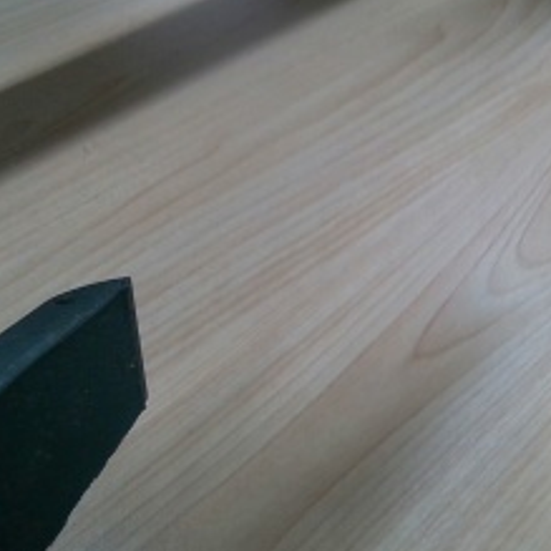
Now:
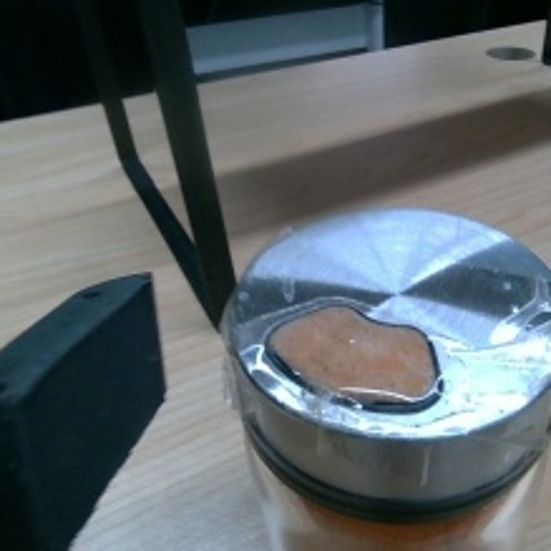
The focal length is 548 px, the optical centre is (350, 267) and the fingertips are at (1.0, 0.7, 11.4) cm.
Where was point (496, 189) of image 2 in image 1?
[195, 116]
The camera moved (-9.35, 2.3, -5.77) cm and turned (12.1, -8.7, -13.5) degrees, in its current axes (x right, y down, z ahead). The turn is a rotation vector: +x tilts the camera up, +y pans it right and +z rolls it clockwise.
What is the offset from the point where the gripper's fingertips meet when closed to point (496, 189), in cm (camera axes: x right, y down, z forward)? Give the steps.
In image 1: (195, 116)
Lens distortion: small
Without the rotation = (195, 116) rotated by (-12.1, 8.7, 13.5) degrees = (309, 217)
Parallax in x = 309 − 496 = -187 px
Pixels from centre = 309 − 350 = -41 px
Depth = (focal length × move right − pixels from centre × move ahead) / parallax = (548 × (-9.35) − (-41) × (-5.77)) / (-187) = (-5123.8 − 236.57) / (-187) = -5360.37 / (-187) = 28.7 cm
Right of the camera = (x − centre x) × depth / focal length = (496 − 350) × 28.7 / 548 = 7.6 cm
Down from the camera = (y − centre y) × depth / focal length = (189 − 267) × 28.7 / 548 = -4.1 cm
Offset = (right, down, depth) − fingertips = (7.6, -4.1, 28.7) − (1.0, 0.7, 11.4) = (6.6, -4.8, 17.3) cm
Would closing now pinch that exact spot? no
